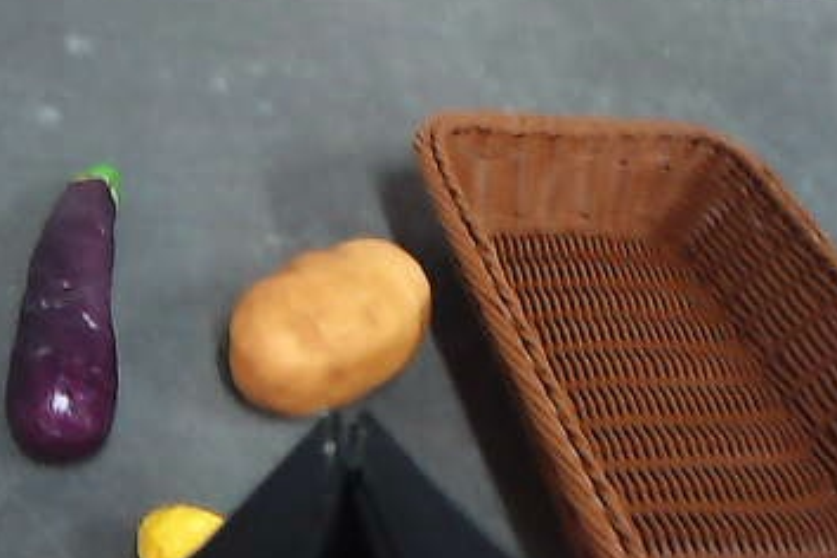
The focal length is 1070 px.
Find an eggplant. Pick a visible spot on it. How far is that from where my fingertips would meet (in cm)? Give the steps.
Where the fingertips would meet: pixel (346, 448), depth ≈ 13.3 cm
Eggplant: pixel (62, 370), depth ≈ 38.0 cm
Forward = object depth - fingertip depth = 38.0 - 13.3 = 24.7 cm
Right of the fingertips ≈ -10.0 cm
Down from the fingertips ≈ 2.2 cm
Total distance = sqrt(forward^2 + right^2 + down^2) = sqrt(24.7^2 + (-10.0)^2 + 2.2^2) = 26.7 cm
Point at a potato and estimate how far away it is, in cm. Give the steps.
Location: (332, 325)
Edges: (236, 386), (419, 269)
Apparent span = sqrt((419 - 236)^2 + (386 - 269)^2) = 217 px
Real span ≈ 9.0 cm
Distance = focal length * real span / apparent span = 1070 * 9.0 / 217 = 44.4 cm
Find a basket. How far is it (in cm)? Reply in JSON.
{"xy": [771, 478], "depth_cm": 46.6}
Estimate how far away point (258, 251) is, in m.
0.51
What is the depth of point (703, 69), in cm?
77.9
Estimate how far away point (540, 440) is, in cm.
39.3
